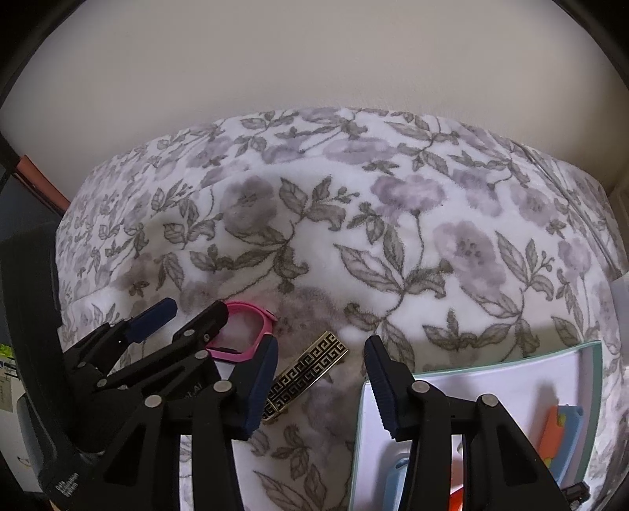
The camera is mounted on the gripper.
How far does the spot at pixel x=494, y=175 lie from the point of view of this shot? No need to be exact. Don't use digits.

eight inches

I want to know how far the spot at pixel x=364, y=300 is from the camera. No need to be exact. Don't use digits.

seven inches

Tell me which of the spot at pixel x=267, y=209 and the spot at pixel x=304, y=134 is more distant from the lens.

the spot at pixel x=304, y=134

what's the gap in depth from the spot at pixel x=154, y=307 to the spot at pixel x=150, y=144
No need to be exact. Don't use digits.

eight inches

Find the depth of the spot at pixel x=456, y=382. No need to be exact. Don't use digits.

five inches

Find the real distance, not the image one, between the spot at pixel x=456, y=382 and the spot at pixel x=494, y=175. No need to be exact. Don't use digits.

nine inches

